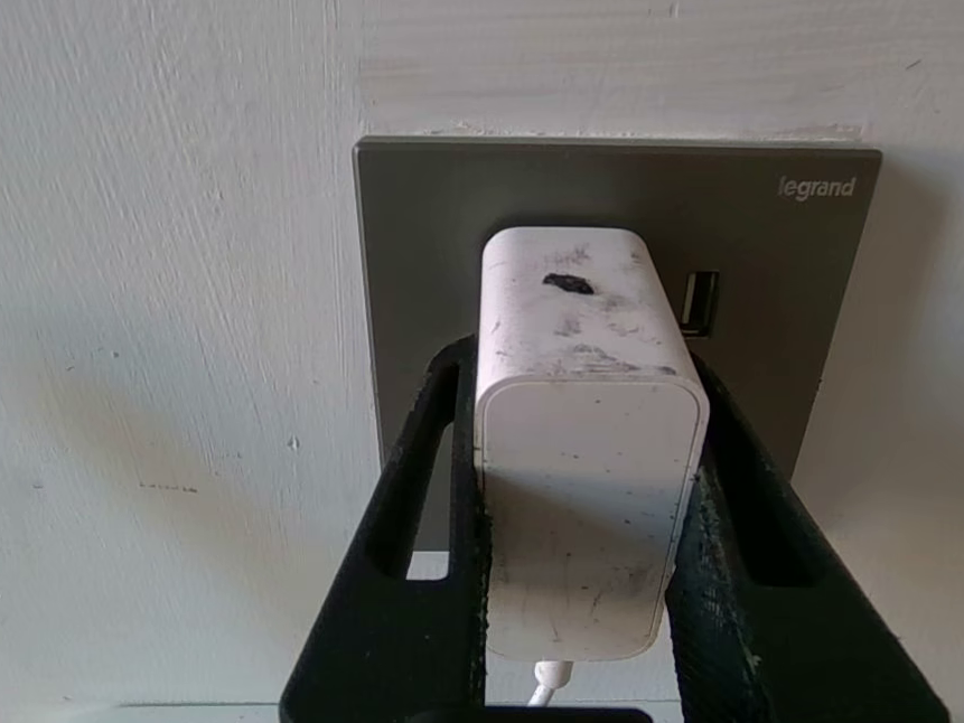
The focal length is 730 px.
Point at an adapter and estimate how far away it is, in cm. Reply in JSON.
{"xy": [585, 430], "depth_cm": 9.4}
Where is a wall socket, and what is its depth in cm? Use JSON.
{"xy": [617, 206], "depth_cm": 12.5}
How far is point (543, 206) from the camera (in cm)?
12.5
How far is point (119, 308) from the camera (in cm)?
14.3
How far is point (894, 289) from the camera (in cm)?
14.3
